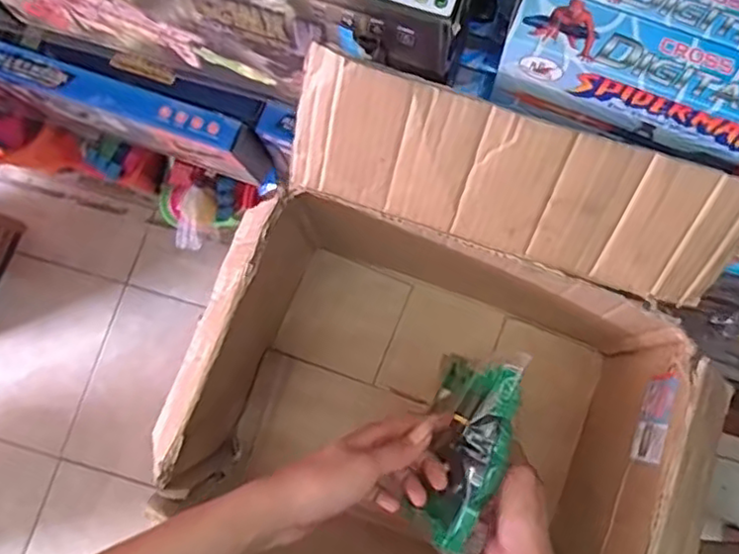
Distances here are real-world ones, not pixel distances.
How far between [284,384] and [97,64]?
0.459 metres

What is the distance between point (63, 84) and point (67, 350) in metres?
0.816

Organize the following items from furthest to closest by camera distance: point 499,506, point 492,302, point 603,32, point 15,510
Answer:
point 15,510 > point 492,302 > point 499,506 > point 603,32

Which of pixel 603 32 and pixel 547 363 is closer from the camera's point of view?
pixel 603 32

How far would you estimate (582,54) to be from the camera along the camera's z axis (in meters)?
0.441

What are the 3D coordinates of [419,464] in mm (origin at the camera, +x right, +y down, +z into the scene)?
(48, 164, 577)

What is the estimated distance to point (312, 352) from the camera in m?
0.813

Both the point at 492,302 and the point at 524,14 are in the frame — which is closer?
the point at 524,14

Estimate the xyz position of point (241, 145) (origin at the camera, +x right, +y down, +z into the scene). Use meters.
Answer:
(-0.156, -0.166, 0.814)

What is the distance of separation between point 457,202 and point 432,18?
0.162 metres

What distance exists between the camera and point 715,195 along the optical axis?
484 millimetres

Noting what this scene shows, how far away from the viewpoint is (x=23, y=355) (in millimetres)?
1479

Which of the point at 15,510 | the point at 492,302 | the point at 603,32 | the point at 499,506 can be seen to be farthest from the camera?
the point at 15,510

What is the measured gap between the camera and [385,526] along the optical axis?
0.681 m

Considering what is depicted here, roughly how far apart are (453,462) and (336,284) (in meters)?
0.310

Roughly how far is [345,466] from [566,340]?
41.2 cm

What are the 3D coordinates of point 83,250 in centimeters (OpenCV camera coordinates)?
(-63.3, -6.4, 150.4)

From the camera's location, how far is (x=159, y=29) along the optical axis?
578 millimetres

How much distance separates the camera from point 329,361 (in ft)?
2.664

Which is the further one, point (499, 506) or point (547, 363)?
point (547, 363)

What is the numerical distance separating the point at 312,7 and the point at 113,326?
3.845 feet

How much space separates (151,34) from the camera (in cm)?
59.9

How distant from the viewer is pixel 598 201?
513mm
